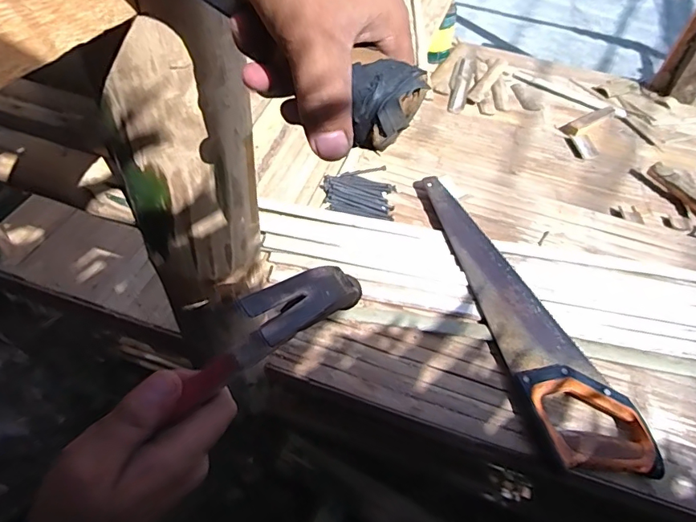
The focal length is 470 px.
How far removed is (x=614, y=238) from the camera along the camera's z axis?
0.795 m

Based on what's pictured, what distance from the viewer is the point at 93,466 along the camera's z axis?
239mm

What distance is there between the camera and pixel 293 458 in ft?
3.915

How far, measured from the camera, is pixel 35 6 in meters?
0.198

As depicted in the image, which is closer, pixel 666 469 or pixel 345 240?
pixel 666 469

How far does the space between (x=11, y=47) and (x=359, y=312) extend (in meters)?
0.517

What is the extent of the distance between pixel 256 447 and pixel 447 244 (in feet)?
2.796

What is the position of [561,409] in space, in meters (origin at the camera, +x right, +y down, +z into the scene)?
(0.271, 0.187, 0.590)

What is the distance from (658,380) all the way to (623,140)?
1.425 metres

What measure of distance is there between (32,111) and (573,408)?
2.197 feet

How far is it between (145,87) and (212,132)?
49 millimetres

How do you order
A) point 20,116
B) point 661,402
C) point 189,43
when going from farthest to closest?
point 661,402 > point 20,116 > point 189,43

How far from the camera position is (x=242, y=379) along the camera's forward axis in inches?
23.74

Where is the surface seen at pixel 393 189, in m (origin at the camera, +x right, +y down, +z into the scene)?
(0.082, -0.126, 0.833)

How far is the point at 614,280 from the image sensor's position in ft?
2.391

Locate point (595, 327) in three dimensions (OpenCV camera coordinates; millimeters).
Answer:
(351, 94, 661)

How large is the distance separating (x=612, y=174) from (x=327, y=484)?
137.4cm

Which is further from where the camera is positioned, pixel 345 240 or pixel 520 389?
pixel 345 240

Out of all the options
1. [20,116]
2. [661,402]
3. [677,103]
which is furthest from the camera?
[677,103]

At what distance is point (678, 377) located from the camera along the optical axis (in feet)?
2.047

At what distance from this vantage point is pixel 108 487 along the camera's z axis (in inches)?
9.24

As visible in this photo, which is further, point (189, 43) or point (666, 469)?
point (666, 469)

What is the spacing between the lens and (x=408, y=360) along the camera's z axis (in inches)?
24.41
